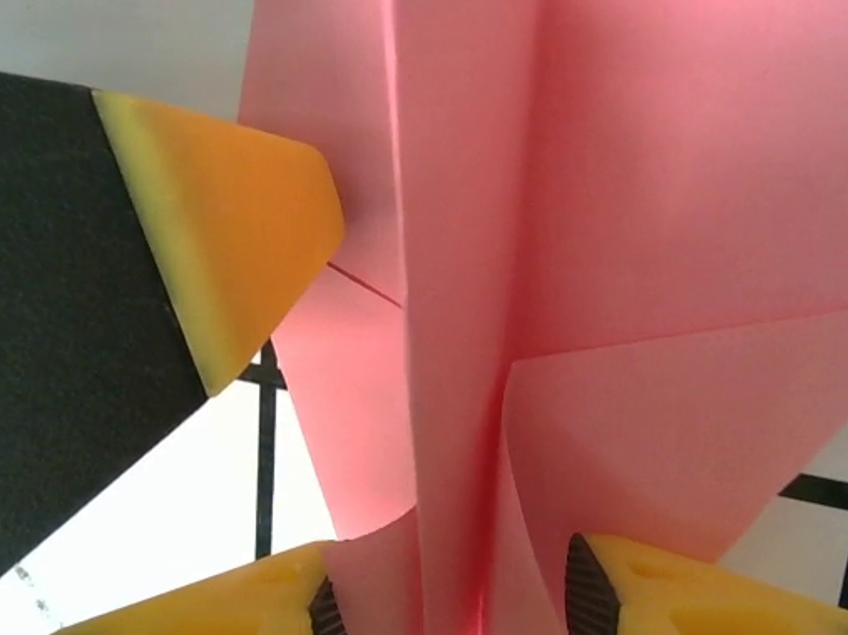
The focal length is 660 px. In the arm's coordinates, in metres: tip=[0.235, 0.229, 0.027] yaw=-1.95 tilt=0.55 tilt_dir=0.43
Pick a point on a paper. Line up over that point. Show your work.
Paper: pixel (666, 137)
Going straight down, the gripper lands at: (481, 550)
Gap right in the image ≈ 0.026 m
Gap up in the image ≈ 0.060 m
Image right, in the arm's axes = (cos(yaw), sin(yaw)) = (cos(-1.95), sin(-1.95)) = (-0.370, -0.929)
Image up, in the arm's axes = (-sin(yaw), cos(yaw)) = (0.929, -0.370)
Move = gap right × image right + gap up × image up = 0.026 × (-0.370, -0.929) + 0.060 × (0.929, -0.370) = (0.046, -0.046) m
Target = tip + move = (0.235, 0.229) + (0.046, -0.046) = (0.281, 0.183) m
Length of the move = √(0.046² + (-0.046)²) = 0.065 m
Lined up before moving (within 0.02 m)? 0.065 ≥ 0.02, so no
